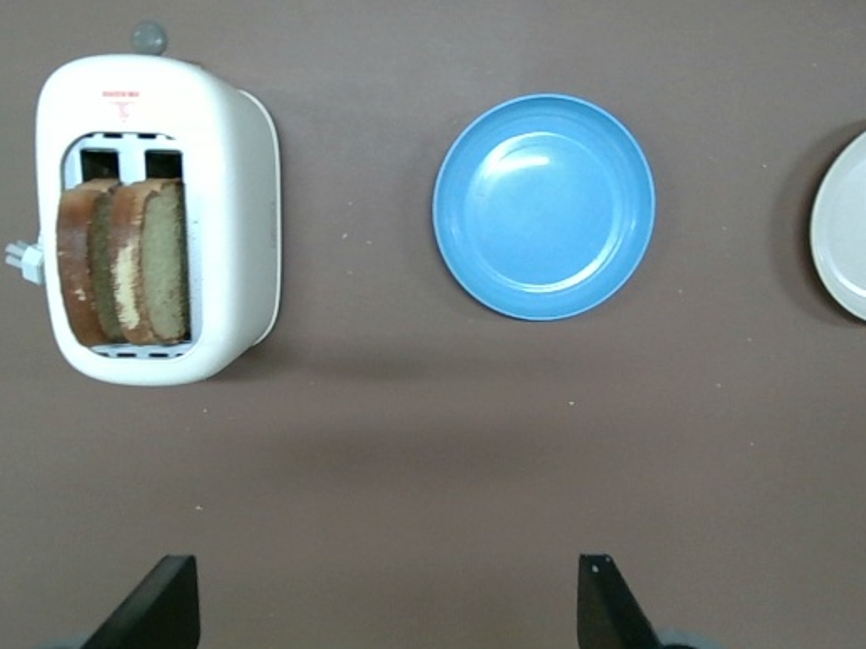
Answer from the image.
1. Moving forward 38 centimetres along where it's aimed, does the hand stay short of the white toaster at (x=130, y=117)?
no
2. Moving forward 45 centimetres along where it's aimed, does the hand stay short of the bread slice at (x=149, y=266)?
no
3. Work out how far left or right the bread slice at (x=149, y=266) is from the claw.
left: 16.1 centimetres
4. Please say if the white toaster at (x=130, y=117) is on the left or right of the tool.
left
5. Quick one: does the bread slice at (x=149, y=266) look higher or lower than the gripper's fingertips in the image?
higher
